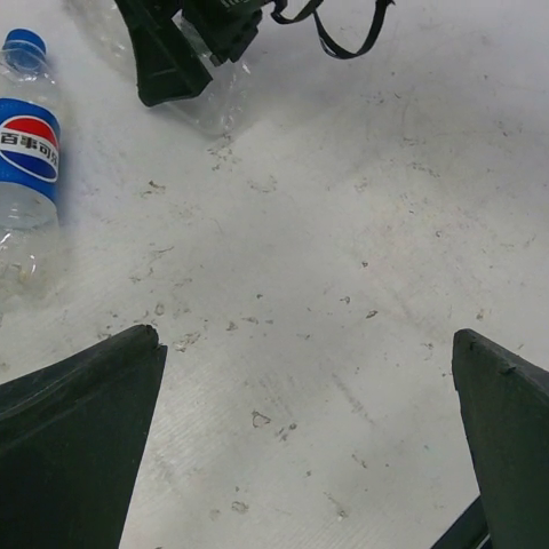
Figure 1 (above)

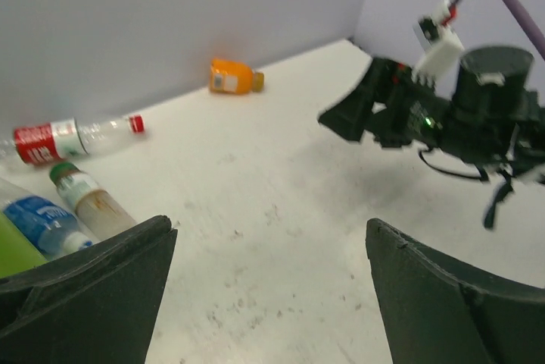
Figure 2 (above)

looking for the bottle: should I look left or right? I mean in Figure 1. left
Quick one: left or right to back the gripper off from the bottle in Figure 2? right
